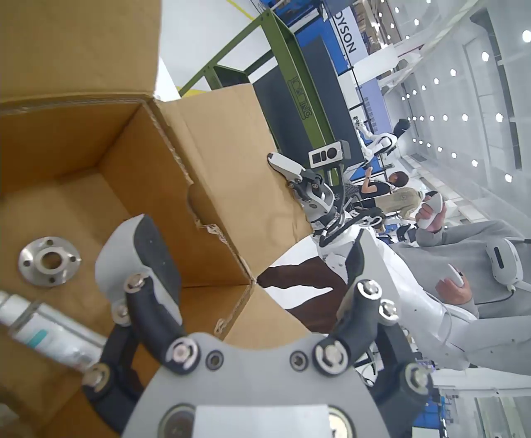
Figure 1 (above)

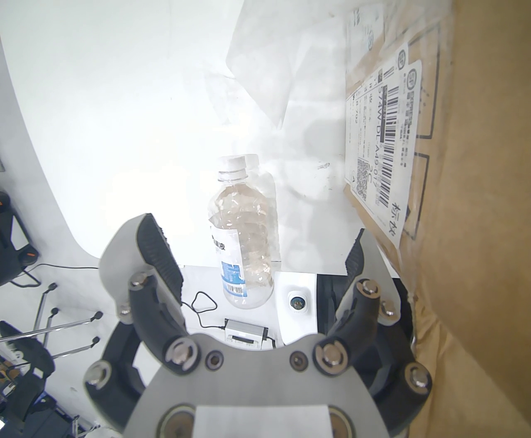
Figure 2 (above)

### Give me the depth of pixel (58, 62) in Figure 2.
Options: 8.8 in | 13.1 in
8.8 in

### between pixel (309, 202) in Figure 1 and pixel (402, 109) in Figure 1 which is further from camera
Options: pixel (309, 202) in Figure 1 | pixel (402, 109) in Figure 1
pixel (402, 109) in Figure 1

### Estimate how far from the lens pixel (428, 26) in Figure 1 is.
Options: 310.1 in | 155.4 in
155.4 in

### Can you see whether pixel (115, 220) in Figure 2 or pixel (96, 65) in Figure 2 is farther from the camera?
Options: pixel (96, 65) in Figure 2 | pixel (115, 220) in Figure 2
pixel (115, 220) in Figure 2

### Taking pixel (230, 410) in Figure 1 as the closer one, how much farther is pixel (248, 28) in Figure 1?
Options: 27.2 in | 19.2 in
27.2 in

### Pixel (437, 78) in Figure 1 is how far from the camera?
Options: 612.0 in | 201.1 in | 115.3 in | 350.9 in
201.1 in

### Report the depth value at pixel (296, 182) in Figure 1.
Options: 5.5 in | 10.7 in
10.7 in

